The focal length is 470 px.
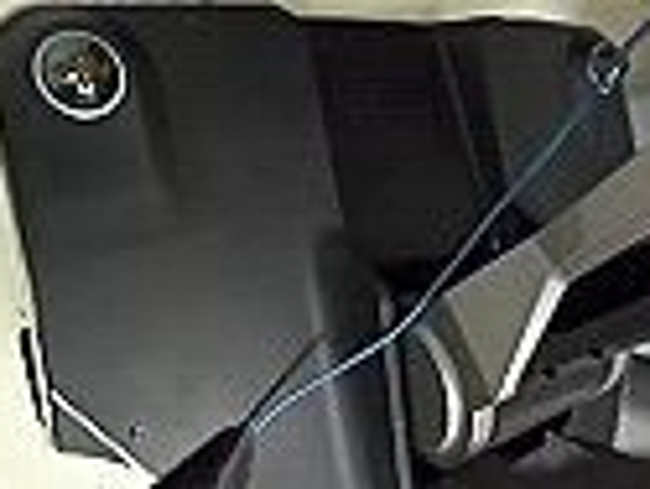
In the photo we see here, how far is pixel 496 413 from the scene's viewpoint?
0.315 metres

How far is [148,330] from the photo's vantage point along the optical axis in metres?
0.315

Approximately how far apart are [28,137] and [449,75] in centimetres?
38.9

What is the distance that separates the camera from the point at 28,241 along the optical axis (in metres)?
0.291

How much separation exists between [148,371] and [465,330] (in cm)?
21.6

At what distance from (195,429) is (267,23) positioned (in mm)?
300

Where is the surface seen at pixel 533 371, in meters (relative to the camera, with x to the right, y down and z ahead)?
(0.141, 0.086, 0.320)

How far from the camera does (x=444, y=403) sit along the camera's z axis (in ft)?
1.027

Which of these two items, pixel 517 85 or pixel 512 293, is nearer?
pixel 512 293

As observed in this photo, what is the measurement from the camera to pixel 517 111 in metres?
0.482

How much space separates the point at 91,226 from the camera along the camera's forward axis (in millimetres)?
306

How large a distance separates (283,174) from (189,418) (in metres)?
0.185

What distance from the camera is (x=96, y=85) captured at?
0.301 m

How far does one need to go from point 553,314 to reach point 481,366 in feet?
0.194

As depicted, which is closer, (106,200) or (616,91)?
(106,200)

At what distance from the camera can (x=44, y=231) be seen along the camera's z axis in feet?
0.967

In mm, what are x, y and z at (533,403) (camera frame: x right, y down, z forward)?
(142, 108, 323)

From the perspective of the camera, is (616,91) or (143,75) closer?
(143,75)

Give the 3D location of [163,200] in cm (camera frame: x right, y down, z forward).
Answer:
(-11.1, -3.1, 32.4)

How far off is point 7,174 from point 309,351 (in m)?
0.228

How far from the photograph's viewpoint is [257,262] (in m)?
0.342
